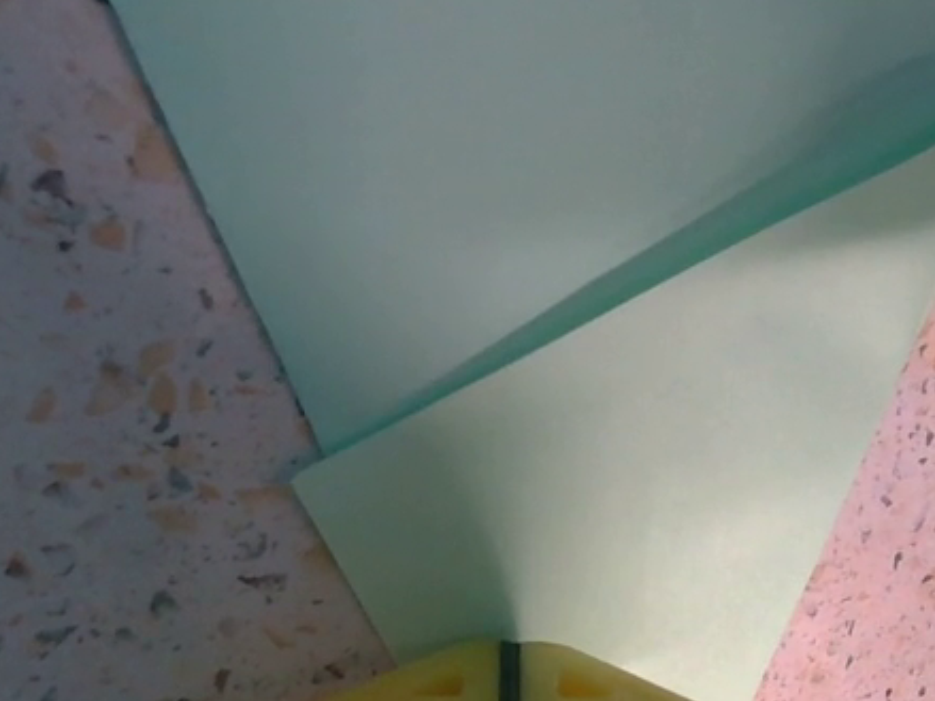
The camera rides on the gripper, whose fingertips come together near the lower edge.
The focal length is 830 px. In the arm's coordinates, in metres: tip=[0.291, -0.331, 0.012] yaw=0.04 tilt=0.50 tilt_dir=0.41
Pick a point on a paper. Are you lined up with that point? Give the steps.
Paper: at (469, 105)
Going straight down, the gripper lands at: (502, 673)
Error right in the picture ≈ -0.004 m
Error up in the picture ≈ 0.061 m
Picture right, in the arm's axes = (cos(yaw), sin(yaw)) = (cos(0.04), sin(0.04)) = (0.999, 0.040)
Picture up, in the arm's axes = (-sin(yaw), cos(yaw)) = (-0.040, 0.999)
Move = error right × picture right + error up × picture up = -0.004 × (0.999, 0.040) + 0.061 × (-0.040, 0.999) = (-0.006, 0.061) m
New position = tip + move = (0.291, -0.331) + (-0.006, 0.061) = (0.285, -0.270) m
Length of the move = √((-0.006)² + 0.061²) = 0.061 m
Lined up (within 0.02 m)? 0.061 ≥ 0.02, so no
